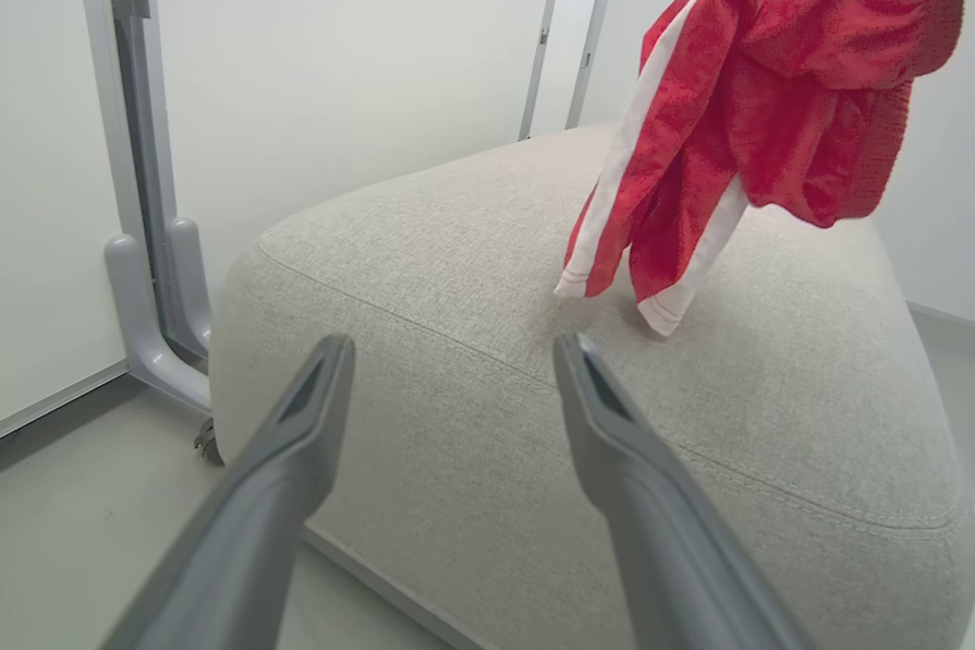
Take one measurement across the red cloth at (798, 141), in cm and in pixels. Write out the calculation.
Actual size ≈ 12.9 cm
Endpoints: (640, 80), (888, 176)
Apparent size = √((888 - 640)² + (176 - 80)²) = 266 px
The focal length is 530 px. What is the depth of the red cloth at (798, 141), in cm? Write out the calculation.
Depth = focal length · actual size / apparent size = 530 · 12.9 / 266 = 25.7 cm
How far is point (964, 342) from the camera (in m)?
1.182
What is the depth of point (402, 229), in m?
0.428
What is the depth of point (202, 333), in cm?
72.9
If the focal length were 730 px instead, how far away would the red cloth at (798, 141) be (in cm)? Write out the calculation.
Depth = focal length · actual size / apparent size = 730 · 12.9 / 266 = 35.4 cm
